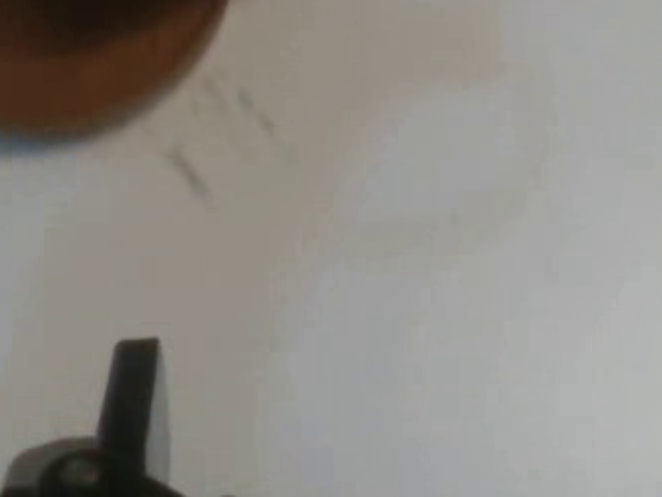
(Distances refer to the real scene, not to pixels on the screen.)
Q: What's the straight distance from point (429, 214) over to point (244, 435)?
A: 9.7cm
Q: Checking: how far is point (244, 435) from my camera right now?
A: 39.5cm
Q: Depth to point (17, 7), please.
A: 43.2cm
Q: Depth of point (423, 266) from the viewer?
A: 41.2cm
Q: What is the distance between the camera and point (268, 333)?
A: 40.5cm
